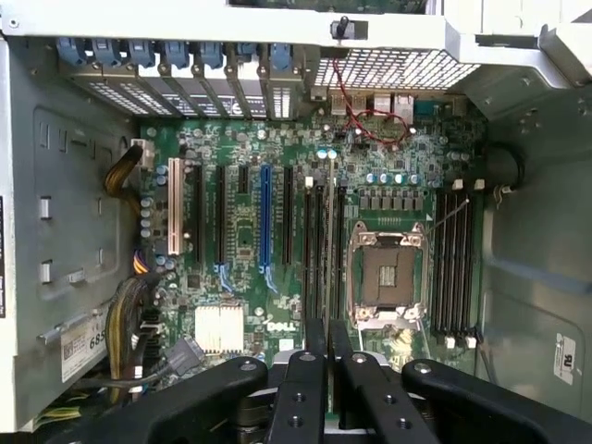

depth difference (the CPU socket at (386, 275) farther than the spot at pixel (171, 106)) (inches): 2.0
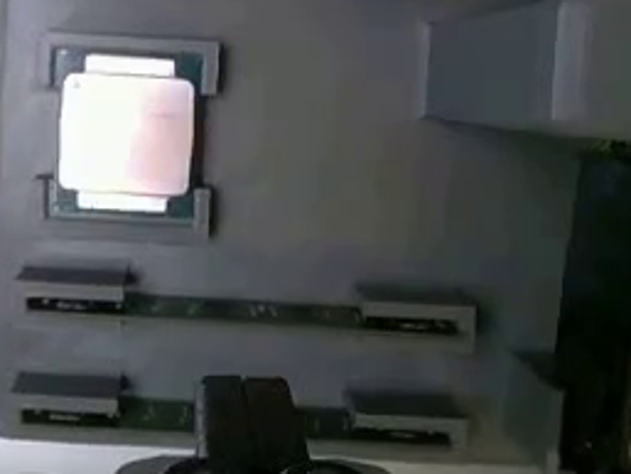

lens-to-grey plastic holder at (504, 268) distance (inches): 13.3
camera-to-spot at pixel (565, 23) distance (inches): 7.5
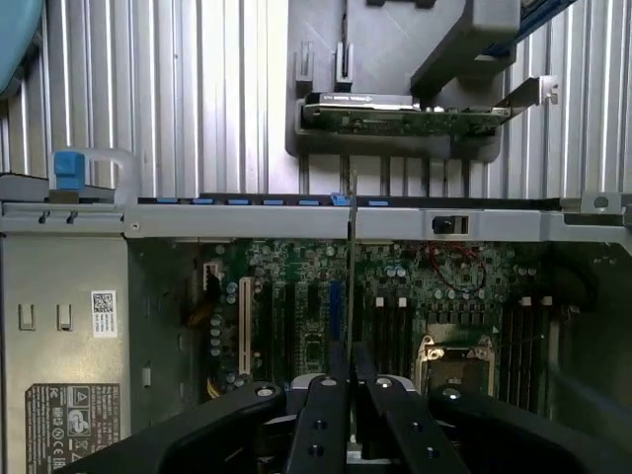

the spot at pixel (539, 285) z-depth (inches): 14.5
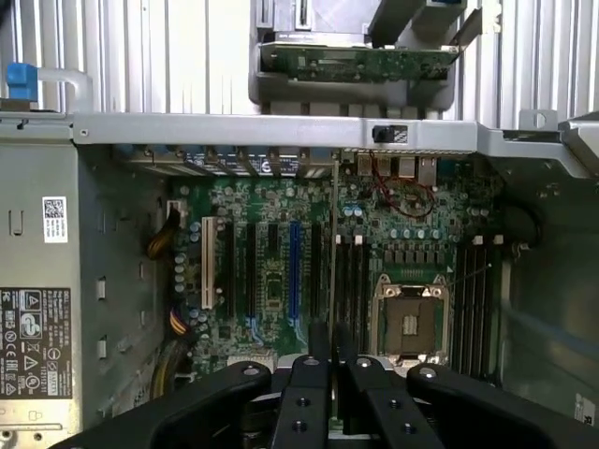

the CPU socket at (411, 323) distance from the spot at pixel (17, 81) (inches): 14.2
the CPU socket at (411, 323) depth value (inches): 14.4
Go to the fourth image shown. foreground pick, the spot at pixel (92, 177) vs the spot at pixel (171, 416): spot at pixel (171, 416)
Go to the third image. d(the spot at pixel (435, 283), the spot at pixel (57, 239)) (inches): 11.8
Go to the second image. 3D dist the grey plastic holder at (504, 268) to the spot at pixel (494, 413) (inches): 1.9
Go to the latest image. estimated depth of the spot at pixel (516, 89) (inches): 14.9
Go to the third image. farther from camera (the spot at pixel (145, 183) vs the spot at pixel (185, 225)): spot at pixel (145, 183)
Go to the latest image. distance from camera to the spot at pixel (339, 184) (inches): 14.0
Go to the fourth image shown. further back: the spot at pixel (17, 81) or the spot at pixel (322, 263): spot at pixel (322, 263)
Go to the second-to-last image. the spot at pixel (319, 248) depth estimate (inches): 14.2
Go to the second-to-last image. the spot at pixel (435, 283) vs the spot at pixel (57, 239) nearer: spot at pixel (57, 239)
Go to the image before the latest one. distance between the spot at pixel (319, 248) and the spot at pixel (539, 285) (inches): 8.4
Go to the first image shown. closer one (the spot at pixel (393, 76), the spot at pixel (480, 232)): spot at pixel (393, 76)
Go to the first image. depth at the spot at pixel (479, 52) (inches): 8.0
